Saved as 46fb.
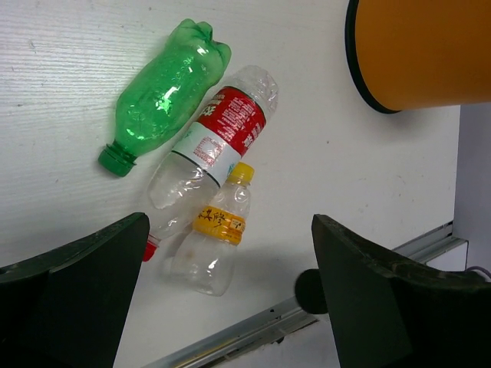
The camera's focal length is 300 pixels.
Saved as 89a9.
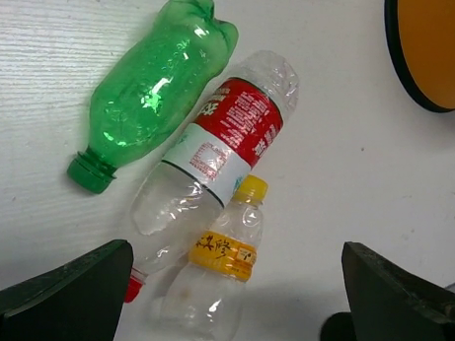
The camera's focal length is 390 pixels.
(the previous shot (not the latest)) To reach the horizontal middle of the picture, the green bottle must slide right.
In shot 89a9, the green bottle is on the left.
